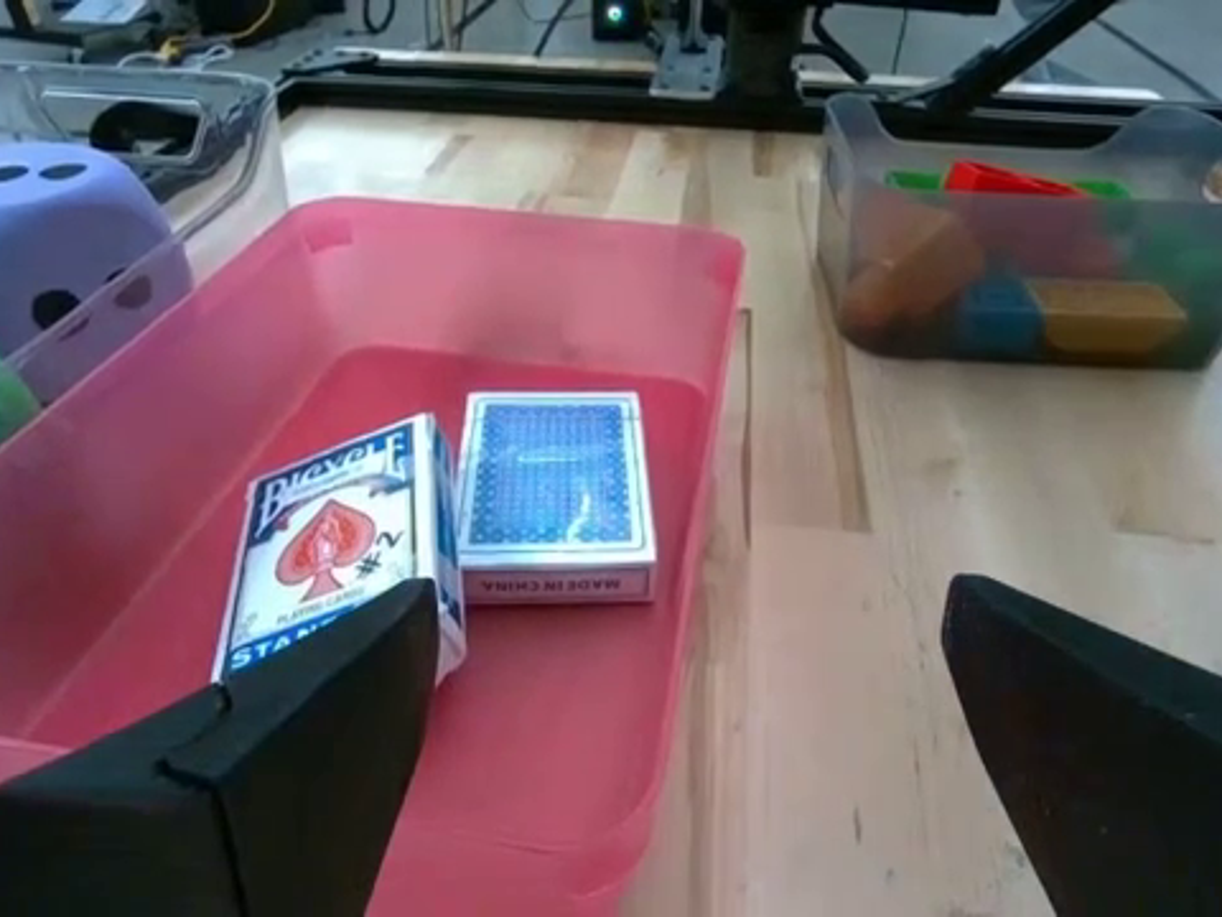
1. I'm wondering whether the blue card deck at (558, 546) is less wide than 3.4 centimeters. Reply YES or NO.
NO
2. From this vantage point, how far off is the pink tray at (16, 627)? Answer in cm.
21.9
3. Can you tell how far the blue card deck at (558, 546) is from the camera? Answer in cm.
25.7
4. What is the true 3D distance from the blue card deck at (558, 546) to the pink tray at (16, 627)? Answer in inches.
5.9
